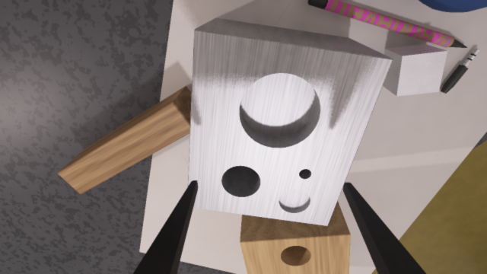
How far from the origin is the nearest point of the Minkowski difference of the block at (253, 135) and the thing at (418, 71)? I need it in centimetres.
3

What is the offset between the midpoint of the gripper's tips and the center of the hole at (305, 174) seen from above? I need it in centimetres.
3

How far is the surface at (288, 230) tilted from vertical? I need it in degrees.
0

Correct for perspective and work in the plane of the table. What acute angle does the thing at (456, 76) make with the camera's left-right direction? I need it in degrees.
68

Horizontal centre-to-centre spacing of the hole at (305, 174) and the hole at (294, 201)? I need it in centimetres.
2

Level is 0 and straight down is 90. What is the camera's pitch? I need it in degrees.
62

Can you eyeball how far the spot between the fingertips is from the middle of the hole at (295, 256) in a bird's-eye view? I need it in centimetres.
10

